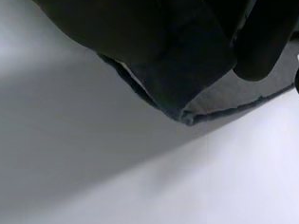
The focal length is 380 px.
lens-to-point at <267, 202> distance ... 10.0 inches
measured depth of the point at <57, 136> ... 7.6 inches
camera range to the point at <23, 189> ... 6.9 inches
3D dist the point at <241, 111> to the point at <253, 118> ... 0.5 inches
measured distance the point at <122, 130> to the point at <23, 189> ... 2.4 inches
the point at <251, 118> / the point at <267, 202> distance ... 2.5 inches
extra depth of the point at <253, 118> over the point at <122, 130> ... 2.5 inches
